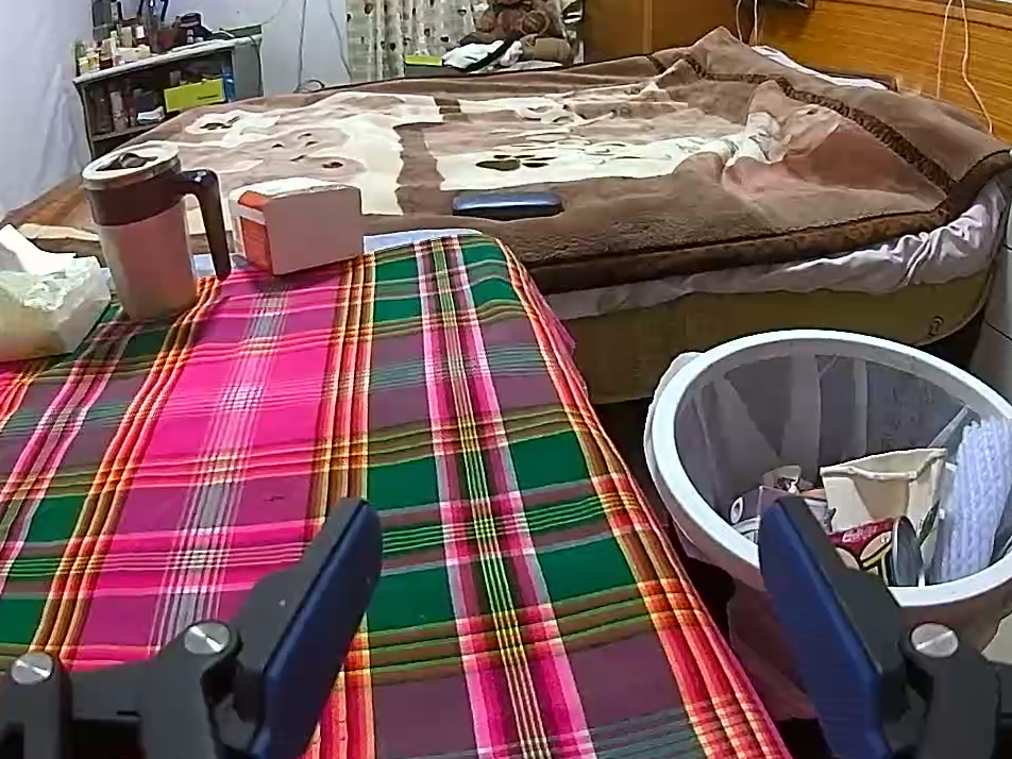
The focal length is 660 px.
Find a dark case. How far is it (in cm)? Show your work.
Position in the image: (508, 206)
Opposite edges: (452, 205), (562, 205)
Apparent size = 562 − 452 = 110 px
Actual size ≈ 14.9 cm
Distance from the camera = focal length × actual size ÷ apparent size = 660 × 14.9 ÷ 110 = 89.4 cm
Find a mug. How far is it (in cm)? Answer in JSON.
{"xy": [147, 233], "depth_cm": 42.7}
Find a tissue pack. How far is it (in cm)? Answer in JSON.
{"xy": [30, 313], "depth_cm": 38.3}
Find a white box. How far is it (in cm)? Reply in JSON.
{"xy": [301, 222], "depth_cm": 50.8}
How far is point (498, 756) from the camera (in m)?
0.189
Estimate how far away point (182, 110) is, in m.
2.072
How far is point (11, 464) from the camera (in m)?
0.296
